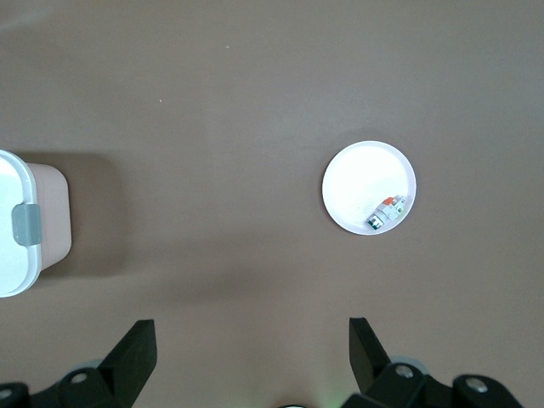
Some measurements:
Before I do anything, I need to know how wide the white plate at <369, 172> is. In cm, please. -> 18.4 centimetres.
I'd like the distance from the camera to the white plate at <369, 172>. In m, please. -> 0.651 metres.
